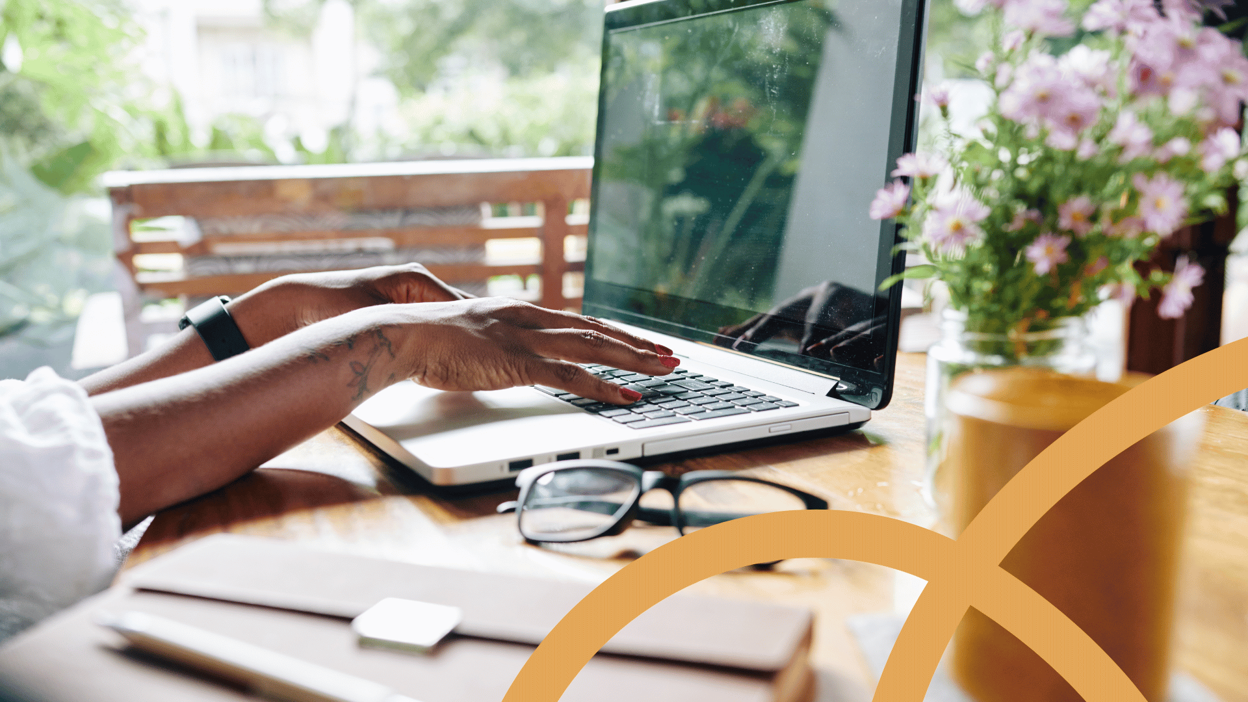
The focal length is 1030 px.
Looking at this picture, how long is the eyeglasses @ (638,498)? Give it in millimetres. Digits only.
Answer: 141
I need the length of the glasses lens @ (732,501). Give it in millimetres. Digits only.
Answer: 51
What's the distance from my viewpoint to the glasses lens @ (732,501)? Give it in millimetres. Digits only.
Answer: 447
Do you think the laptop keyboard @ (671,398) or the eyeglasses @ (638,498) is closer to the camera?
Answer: eyeglasses
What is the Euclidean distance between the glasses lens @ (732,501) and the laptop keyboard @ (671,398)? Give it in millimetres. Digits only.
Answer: 141
